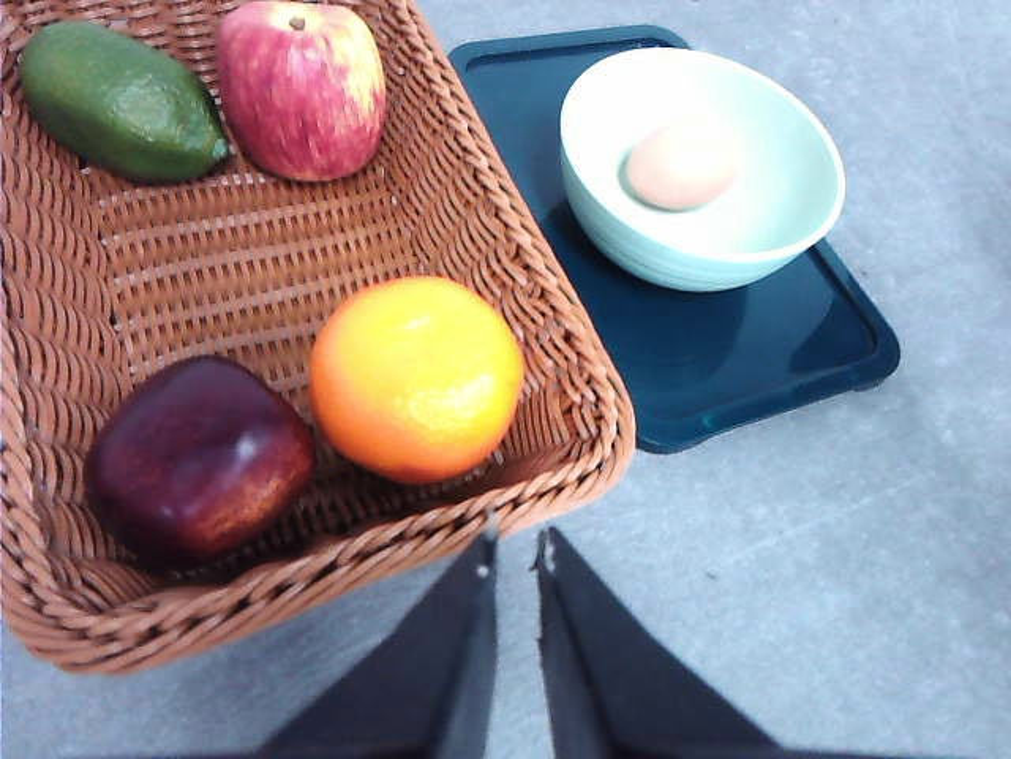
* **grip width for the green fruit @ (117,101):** 5.4 cm.
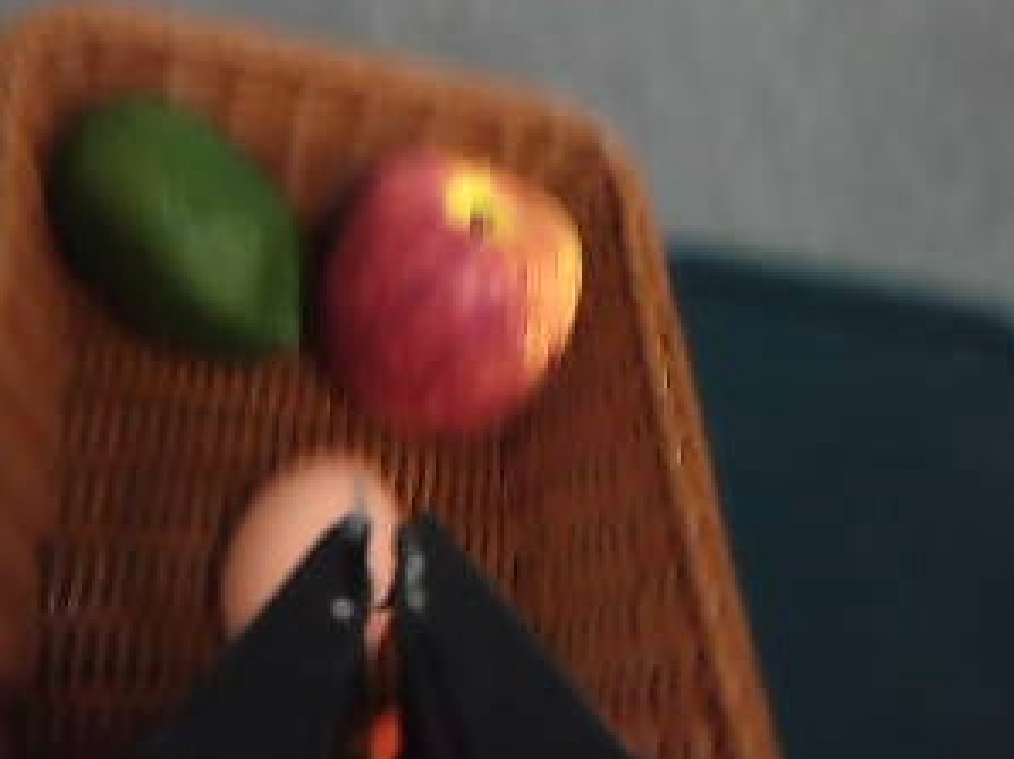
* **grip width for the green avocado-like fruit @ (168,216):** 6.5 cm.
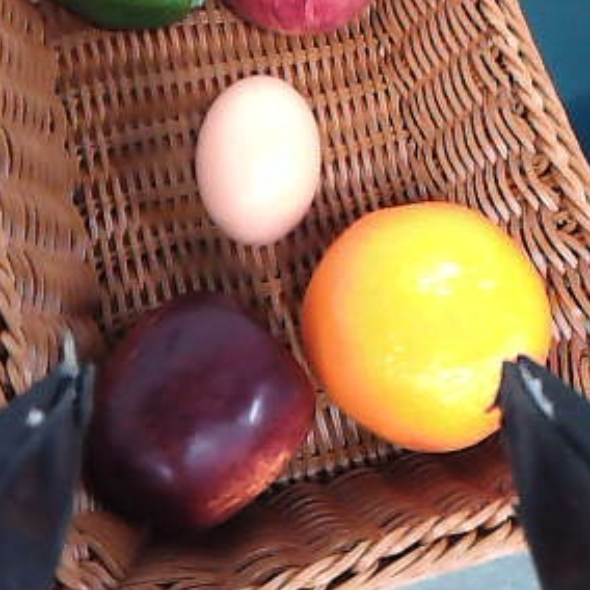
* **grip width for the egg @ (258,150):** 4.2 cm.
